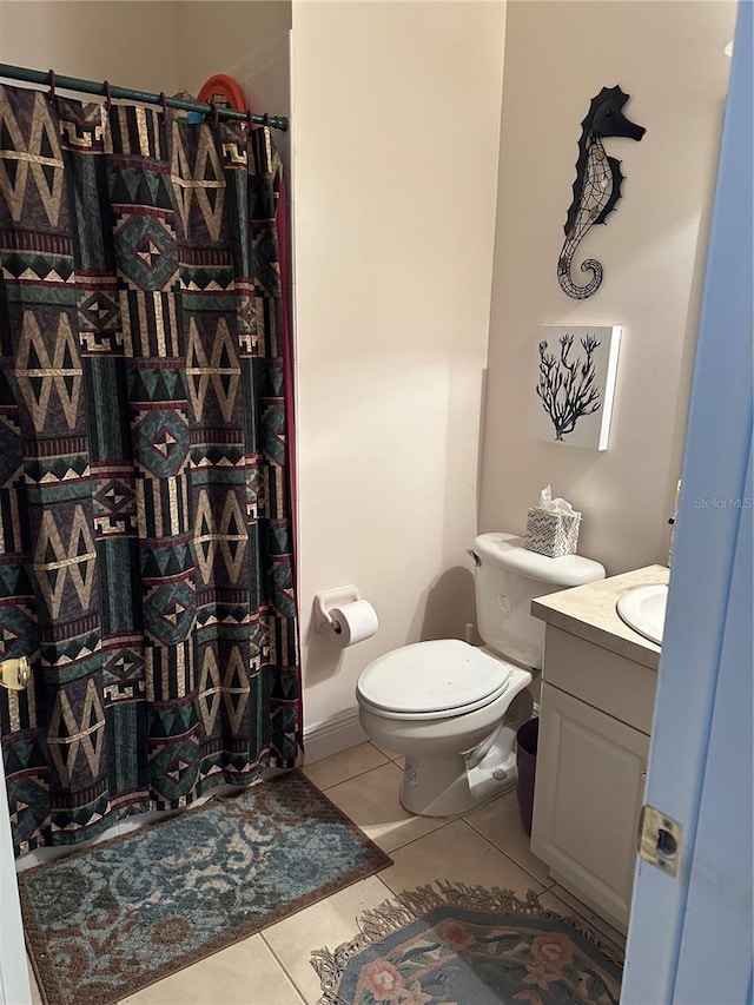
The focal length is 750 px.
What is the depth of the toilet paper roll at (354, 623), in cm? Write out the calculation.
Opposite edges: (333, 629), (377, 614)
Real size ≈ 13.9 cm
Size in pixels = √((377 - 333)² + (629 - 614)²) = 46 px
Depth = focal length · real size / size in pixels = 750 · 13.9 / 46 = 226.6 cm
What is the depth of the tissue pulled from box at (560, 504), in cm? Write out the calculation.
Opposite edges: (543, 488), (579, 519)
Real size ≈ 14.1 cm
Size in pixels = √((579 - 543)² + (519 - 488)²) = 48 px
Depth = focal length · real size / size in pixels = 750 · 14.1 / 48 = 220.3 cm
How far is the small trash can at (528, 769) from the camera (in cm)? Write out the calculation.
Opposite edges: (533, 717), (527, 835)
Real size ≈ 32.5 cm
Size in pixels = √((533 - 527)² + (835 - 717)²) = 118 px
Depth = focal length · real size / size in pixels = 750 · 32.5 / 118 = 206.6 cm
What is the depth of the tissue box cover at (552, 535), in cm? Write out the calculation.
Opposite edges: (525, 532), (579, 532)
Real size ≈ 16.1 cm
Size in pixels = 579 - 525 = 54 px
Depth = focal length · real size / size in pixels = 750 · 16.1 / 54 = 223.6 cm
